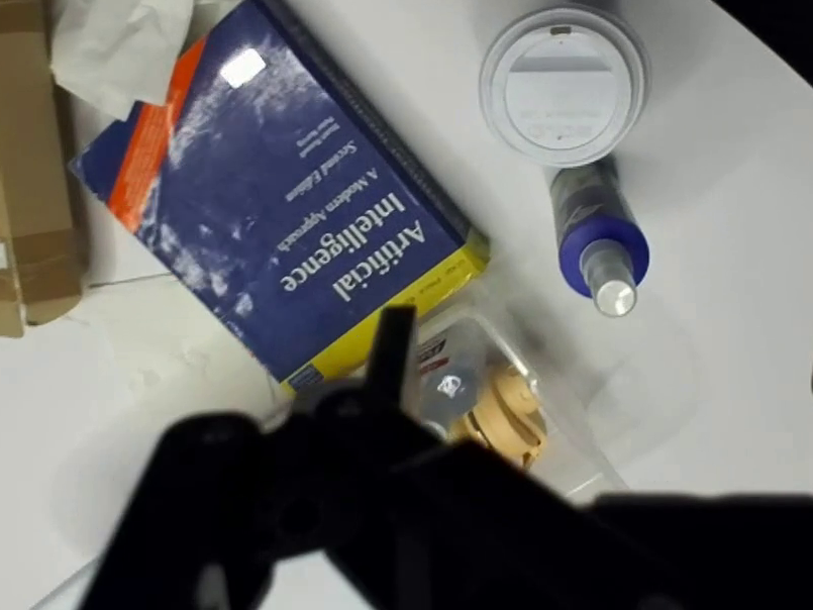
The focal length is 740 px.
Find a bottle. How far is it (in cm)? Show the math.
Position in the image: (597, 232)
Opposite edges: (559, 250), (640, 231)
Apparent size = sqrt((640 - 559)**2 + (250 - 231)**2) = 83 px
True size ~ 4.6 cm
Distance = focal length * true size / apparent size = 740 * 4.6 / 83 = 41.0 cm
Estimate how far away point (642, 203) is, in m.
0.55
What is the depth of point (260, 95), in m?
0.49
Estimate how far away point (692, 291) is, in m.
0.58
